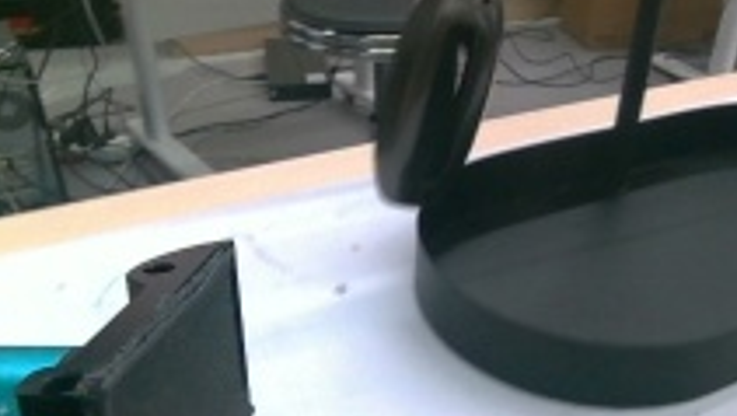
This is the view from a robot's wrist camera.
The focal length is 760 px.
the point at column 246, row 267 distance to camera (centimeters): 34.4
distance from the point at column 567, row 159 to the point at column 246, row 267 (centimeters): 17.0
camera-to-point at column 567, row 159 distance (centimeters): 38.6
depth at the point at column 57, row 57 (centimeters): 248.3
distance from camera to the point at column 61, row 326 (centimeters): 31.2
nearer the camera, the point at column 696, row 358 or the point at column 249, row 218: point at column 696, row 358
